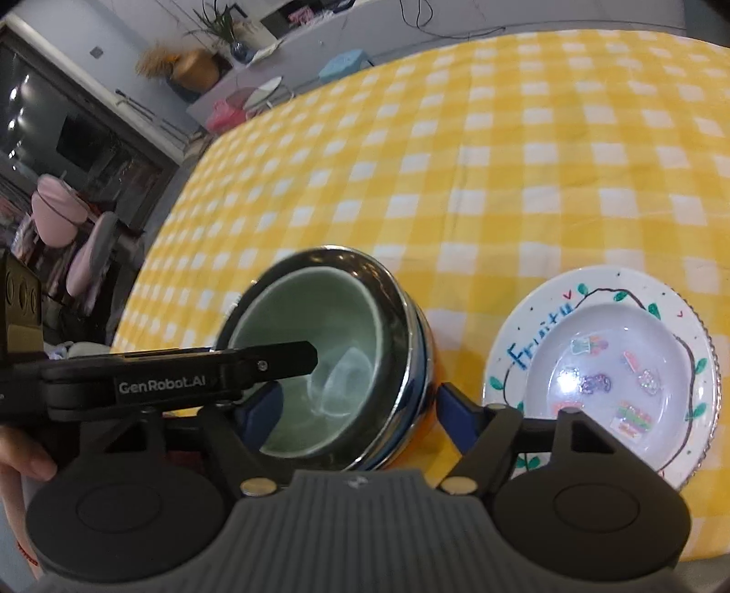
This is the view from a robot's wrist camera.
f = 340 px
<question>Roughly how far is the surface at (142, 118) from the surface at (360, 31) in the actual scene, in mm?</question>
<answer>1780 millimetres</answer>
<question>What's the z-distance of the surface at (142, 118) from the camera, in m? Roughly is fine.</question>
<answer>1.93 metres</answer>
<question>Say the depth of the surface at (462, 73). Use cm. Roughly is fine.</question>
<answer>35 centimetres</answer>
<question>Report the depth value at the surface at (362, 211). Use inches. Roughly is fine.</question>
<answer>13 inches</answer>
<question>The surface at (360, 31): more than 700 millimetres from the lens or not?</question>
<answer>yes</answer>
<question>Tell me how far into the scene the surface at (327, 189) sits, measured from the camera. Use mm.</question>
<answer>370 millimetres</answer>
